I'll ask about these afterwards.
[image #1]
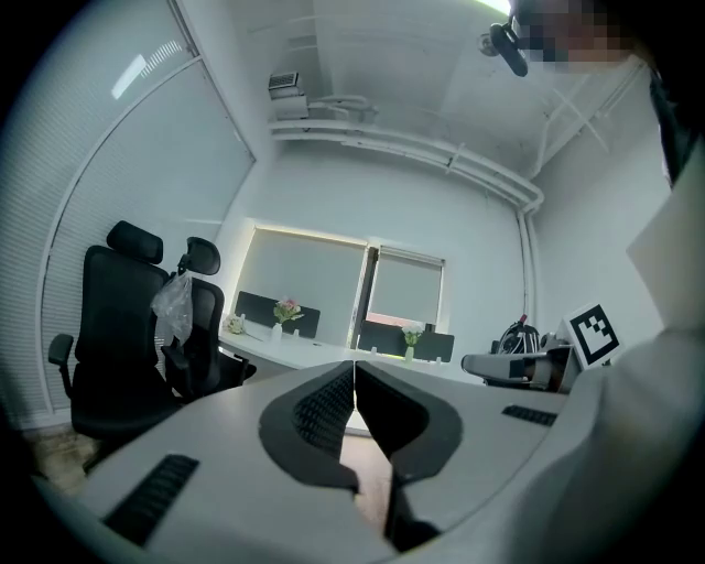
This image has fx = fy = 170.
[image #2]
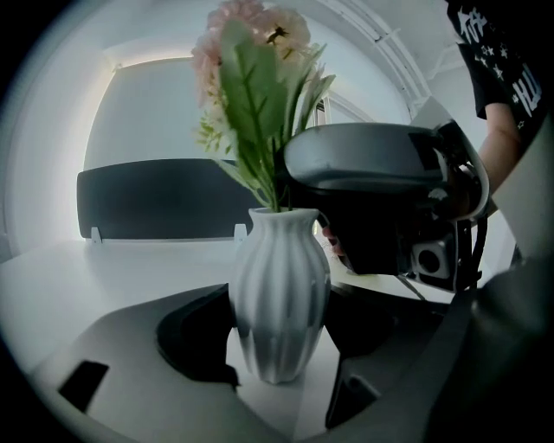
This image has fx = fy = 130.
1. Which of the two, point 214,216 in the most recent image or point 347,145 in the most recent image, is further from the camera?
point 214,216 in the most recent image
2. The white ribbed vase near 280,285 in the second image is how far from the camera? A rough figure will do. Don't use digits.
seven centimetres
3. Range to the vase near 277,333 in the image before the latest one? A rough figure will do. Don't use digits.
ninety-two centimetres
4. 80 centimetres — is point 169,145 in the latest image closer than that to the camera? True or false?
true
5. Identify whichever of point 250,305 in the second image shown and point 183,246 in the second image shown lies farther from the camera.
point 183,246 in the second image shown
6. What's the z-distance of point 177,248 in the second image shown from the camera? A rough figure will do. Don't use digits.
twenty-nine centimetres
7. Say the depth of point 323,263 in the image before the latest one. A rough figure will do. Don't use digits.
one hundred fifty-four centimetres
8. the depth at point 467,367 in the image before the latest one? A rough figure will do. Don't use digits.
sixteen centimetres
